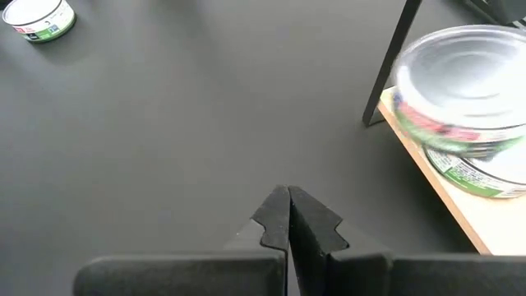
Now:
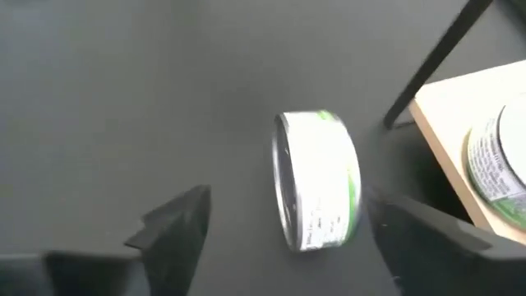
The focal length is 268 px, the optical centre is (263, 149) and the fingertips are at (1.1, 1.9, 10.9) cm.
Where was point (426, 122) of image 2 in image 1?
[392, 118]
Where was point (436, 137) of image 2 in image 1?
[402, 131]
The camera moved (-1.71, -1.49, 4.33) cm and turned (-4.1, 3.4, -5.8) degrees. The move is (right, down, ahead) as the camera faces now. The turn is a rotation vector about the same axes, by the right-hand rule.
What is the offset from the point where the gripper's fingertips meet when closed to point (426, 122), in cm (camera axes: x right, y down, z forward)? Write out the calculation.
In image 1: (392, 118)
Lens distortion: small
With the camera's turn undone = (392, 118) rotated by (4.1, -3.4, 5.8) degrees = (377, 112)
Parallax in x = 377 - 426 = -49 px
Pixels from centre = 377 - 263 = 114 px
Depth = (focal length * move right - pixels from centre * move ahead) / parallax = (268 * (-1.71) - 114 * 4.33) / (-49) = (-458.28 - 493.62) / (-49) = -951.9 / (-49) = 19.4 cm
Right of the camera = (x - centre x) * depth / focal length = (426 - 263) * 19.4 / 268 = 11.8 cm
Down from the camera = (y - centre y) * depth / focal length = (122 - 149) * 19.4 / 268 = -2.0 cm
Offset = (right, down, depth) - fingertips = (11.8, -2.0, 19.4) - (1.1, 1.9, 10.9) = (10.7, -3.9, 8.5) cm
Between the fingers? no
